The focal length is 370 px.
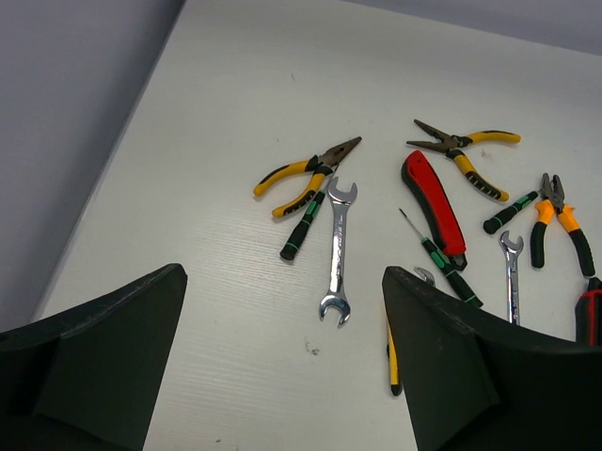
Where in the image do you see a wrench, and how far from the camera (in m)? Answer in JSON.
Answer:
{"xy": [337, 252], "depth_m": 0.425}

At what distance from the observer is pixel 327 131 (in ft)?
1.619

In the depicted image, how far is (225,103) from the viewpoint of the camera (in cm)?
49.8

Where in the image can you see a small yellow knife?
[391, 351]

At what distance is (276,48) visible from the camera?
545 millimetres

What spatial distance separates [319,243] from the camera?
1.409ft

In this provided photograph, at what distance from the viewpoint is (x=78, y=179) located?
1.444ft

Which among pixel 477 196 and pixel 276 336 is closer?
pixel 276 336

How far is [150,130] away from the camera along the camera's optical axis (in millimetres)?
472

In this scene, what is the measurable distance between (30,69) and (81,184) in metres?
0.139

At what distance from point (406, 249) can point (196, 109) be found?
328 mm

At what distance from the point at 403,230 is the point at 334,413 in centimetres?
22.0

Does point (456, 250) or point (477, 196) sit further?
point (477, 196)

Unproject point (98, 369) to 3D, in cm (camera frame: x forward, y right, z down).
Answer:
(8.6, -4.7, 3.3)

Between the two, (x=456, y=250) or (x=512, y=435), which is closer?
(x=512, y=435)

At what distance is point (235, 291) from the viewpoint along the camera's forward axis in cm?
40.0

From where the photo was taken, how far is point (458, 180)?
47.9cm

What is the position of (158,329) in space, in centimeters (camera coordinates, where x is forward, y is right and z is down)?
(12.2, -4.6, 3.2)

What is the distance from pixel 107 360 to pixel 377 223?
387mm
